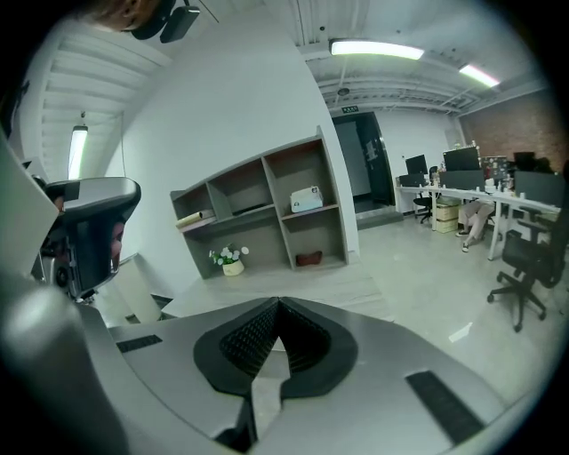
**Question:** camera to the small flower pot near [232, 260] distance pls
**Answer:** 717 millimeters

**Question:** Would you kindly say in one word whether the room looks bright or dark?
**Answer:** Bright

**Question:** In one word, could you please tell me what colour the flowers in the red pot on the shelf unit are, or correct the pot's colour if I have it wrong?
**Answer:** Cream

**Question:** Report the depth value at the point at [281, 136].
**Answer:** 565 millimeters

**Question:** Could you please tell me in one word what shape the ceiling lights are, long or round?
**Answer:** Long

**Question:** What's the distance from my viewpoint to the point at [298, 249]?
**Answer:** 709 millimeters

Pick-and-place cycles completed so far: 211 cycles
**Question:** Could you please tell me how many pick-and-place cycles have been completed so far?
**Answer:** So far, 211 pick-and-place cycles have been completed.

